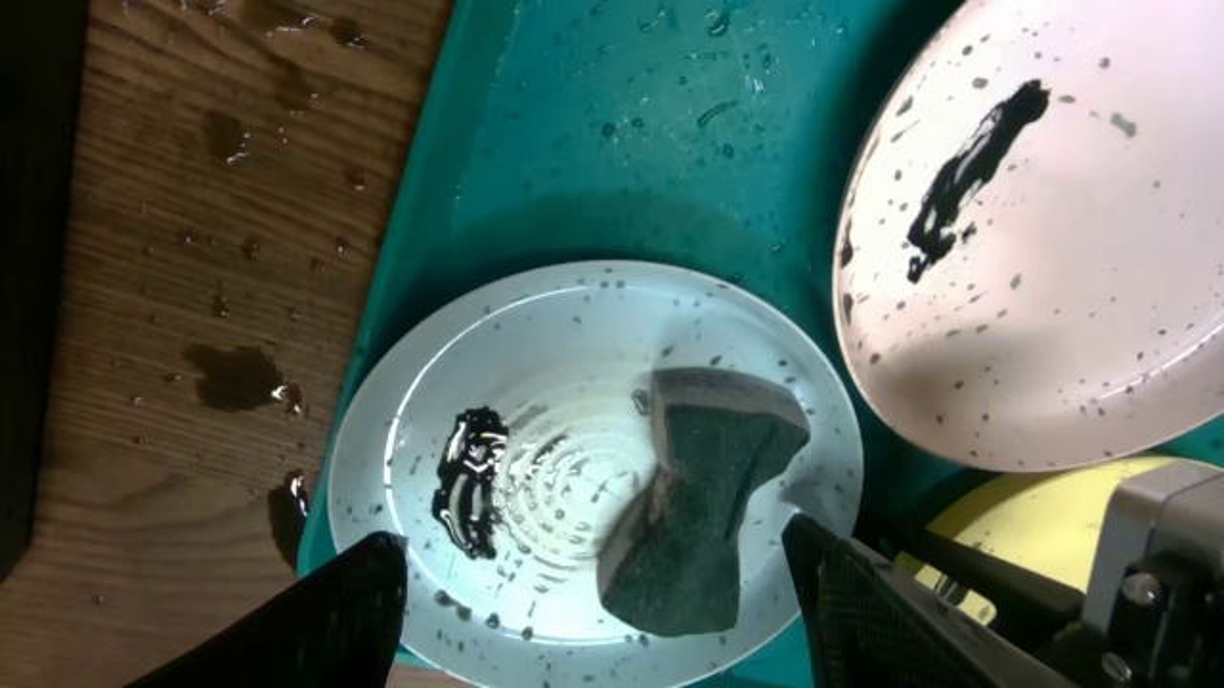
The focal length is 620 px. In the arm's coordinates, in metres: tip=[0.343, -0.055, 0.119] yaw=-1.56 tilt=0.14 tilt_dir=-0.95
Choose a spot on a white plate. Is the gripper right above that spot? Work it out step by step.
White plate: pixel (546, 346)
Where the gripper would land: (568, 314)
Error right in the picture ≈ -0.007 m
Error up in the picture ≈ -0.012 m
Picture right, in the arm's axes = (cos(yaw), sin(yaw)) = (cos(-1.56), sin(-1.56)) = (0.011, -1.000)
Picture up, in the arm's axes = (-sin(yaw), cos(yaw)) = (1.000, 0.011)
Move = error right × picture right + error up × picture up = -0.007 × (0.011, -1.000) + (-0.012) × (1.000, 0.011) = (-0.012, 0.007) m
New position = tip + move = (0.343, -0.055) + (-0.012, 0.007) = (0.331, -0.048) m
Distance to move = √((-0.012)² + 0.007²) = 0.014 m
Lined up (within 0.02 m)? 0.014 < 0.02, so yes
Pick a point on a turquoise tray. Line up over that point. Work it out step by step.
Turquoise tray: pixel (643, 127)
Where the gripper would land: (568, 314)
Error right in the picture ≈ 0.024 m
Error up in the picture ≈ 0.059 m
Picture right, in the arm's axes = (cos(yaw), sin(yaw)) = (cos(-1.56), sin(-1.56)) = (0.011, -1.000)
Picture up, in the arm's axes = (-sin(yaw), cos(yaw)) = (1.000, 0.011)
Move = error right × picture right + error up × picture up = 0.024 × (0.011, -1.000) + 0.059 × (1.000, 0.011) = (0.059, -0.023) m
New position = tip + move = (0.343, -0.055) + (0.059, -0.023) = (0.402, -0.078) m
Distance to move = √(0.059² + (-0.023)²) = 0.063 m
Already lined up (within 0.02 m)? 0.063 ≥ 0.02, so no
